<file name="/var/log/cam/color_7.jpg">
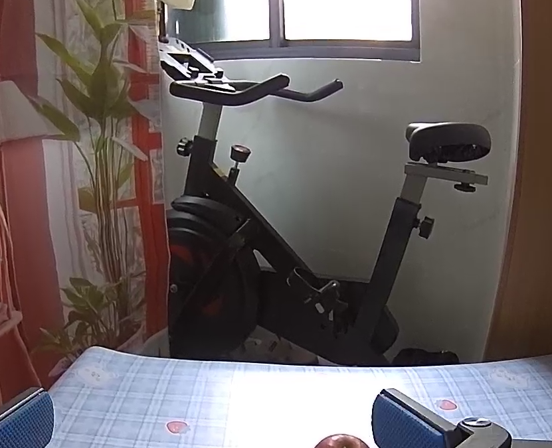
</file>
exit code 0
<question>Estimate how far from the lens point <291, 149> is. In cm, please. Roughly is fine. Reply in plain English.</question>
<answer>Point <291, 149> is at a depth of 159 cm.</answer>
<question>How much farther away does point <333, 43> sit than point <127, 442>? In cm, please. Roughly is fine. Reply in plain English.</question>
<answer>The distance from the camera to point <333, 43> minus the distance to point <127, 442> comes out to 108 cm.</answer>
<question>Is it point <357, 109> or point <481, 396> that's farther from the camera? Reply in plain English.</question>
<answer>Checking point <357, 109> against point <481, 396>, the farther from the camera turns out to be point <357, 109>.</answer>
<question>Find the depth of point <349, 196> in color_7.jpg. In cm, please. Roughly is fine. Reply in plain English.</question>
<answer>From the lens, point <349, 196> in color_7.jpg is about 155 cm away.</answer>
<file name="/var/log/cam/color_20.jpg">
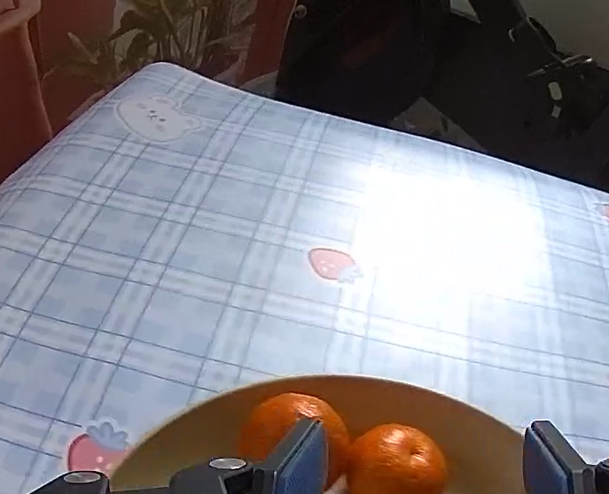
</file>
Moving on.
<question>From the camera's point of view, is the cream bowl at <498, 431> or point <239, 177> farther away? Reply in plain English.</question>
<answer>Of point <239, 177> and the cream bowl at <498, 431>, the one with the larger depth is point <239, 177>.</answer>
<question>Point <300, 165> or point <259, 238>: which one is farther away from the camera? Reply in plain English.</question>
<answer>Looking at point <300, 165> and point <259, 238>, the one further back is point <300, 165>.</answer>
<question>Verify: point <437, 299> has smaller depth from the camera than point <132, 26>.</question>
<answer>yep</answer>
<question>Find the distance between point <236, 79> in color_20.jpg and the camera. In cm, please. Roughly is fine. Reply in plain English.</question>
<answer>Point <236, 79> in color_20.jpg is at a depth of 110 cm.</answer>
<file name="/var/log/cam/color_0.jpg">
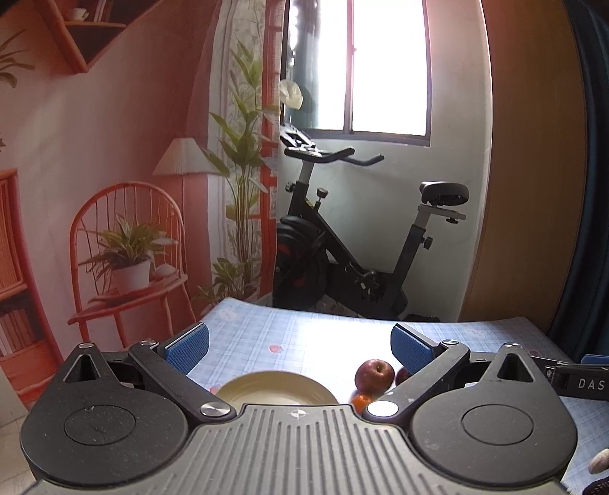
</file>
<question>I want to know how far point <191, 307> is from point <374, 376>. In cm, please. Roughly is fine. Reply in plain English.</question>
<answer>The straight-line distance between point <191, 307> and point <374, 376> is 81 cm.</answer>
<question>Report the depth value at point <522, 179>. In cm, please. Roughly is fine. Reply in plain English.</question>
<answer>Along the camera's viewing axis, point <522, 179> is 58 cm out.</answer>
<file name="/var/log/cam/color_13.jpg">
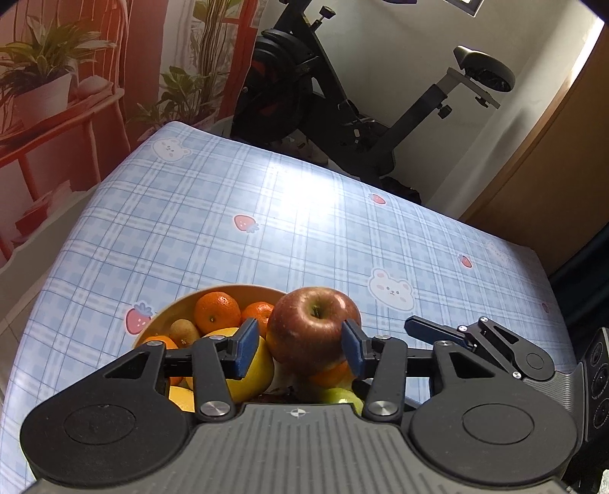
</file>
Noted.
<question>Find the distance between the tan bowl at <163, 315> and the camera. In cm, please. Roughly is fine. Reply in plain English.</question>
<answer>The scene depth at the tan bowl at <163, 315> is 20 cm.</answer>
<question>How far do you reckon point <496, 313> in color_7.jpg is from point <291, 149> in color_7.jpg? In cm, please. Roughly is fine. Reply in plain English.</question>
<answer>A straight line from point <496, 313> in color_7.jpg to point <291, 149> in color_7.jpg would be 93 cm long.</answer>
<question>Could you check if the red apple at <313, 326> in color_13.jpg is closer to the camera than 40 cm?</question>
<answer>yep</answer>
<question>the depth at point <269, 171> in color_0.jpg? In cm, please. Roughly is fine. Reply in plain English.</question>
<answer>From the lens, point <269, 171> in color_0.jpg is about 121 cm away.</answer>
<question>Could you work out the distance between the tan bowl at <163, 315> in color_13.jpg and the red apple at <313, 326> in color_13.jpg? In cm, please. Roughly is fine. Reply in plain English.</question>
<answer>The red apple at <313, 326> in color_13.jpg lies at a distance from the tan bowl at <163, 315> in color_13.jpg of about 12 cm.</answer>
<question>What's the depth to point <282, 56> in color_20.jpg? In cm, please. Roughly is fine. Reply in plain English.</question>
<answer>Seen from the camera, point <282, 56> in color_20.jpg lies at a depth of 125 cm.</answer>
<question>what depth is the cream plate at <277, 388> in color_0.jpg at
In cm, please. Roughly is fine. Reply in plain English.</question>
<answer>From the lens, the cream plate at <277, 388> in color_0.jpg is about 43 cm away.</answer>
